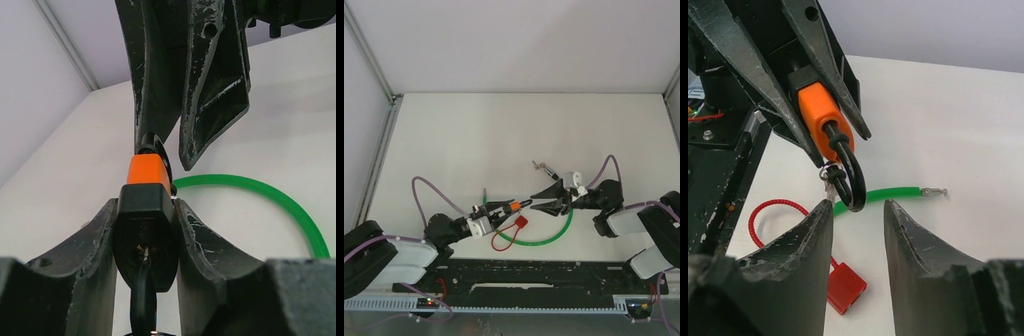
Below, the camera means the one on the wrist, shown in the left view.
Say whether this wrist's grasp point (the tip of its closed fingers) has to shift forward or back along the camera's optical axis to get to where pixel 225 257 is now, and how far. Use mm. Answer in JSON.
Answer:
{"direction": "back", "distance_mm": 76}

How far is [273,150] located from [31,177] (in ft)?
1.637

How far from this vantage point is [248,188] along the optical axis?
0.355 m

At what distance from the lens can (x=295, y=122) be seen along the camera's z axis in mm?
415

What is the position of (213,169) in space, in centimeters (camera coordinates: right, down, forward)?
(6.1, 0.1, 41.2)

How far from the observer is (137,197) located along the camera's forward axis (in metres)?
0.108

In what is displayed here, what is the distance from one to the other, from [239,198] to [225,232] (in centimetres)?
4.7

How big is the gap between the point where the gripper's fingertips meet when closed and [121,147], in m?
0.433

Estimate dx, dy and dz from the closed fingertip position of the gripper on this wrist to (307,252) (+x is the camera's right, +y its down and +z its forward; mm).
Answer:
(133, 57, 124)

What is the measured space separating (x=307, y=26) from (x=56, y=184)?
1.580 feet

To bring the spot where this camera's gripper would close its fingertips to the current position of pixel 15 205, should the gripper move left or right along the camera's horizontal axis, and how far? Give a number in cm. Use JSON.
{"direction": "left", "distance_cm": 28.9}

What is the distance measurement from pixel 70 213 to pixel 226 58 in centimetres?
36.9

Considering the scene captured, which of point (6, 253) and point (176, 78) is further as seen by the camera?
point (6, 253)

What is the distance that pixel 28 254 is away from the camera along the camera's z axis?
43.9 centimetres

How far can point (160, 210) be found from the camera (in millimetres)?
103

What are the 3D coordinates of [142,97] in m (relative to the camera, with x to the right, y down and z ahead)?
(-0.016, -0.045, 0.190)

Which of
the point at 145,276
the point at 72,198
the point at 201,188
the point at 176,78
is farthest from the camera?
the point at 72,198

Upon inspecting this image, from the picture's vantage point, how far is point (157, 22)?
0.205m

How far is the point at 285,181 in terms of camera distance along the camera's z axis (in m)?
0.346

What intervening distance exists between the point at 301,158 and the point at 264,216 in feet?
0.303

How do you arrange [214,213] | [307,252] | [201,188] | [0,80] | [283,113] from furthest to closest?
[0,80]
[283,113]
[201,188]
[214,213]
[307,252]

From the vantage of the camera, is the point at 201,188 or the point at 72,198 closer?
the point at 201,188

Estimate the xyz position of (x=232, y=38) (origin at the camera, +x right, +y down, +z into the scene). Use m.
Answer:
(0.040, -0.082, 0.193)

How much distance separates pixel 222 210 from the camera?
0.349m

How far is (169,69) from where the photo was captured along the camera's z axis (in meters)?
0.219

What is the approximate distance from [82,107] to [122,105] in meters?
0.176
